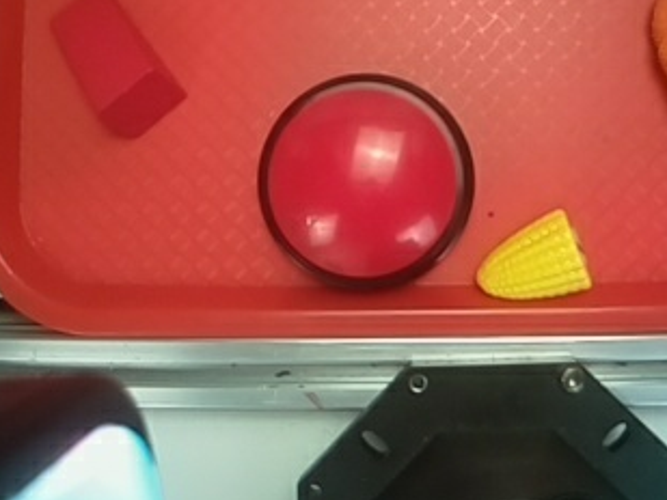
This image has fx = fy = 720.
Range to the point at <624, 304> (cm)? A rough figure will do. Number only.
28
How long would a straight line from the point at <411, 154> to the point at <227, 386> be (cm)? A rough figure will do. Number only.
13
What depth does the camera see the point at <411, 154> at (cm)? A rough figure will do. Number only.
26
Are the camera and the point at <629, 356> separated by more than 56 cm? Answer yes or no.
no
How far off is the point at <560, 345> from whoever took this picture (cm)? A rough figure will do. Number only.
28
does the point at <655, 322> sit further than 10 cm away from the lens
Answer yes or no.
yes
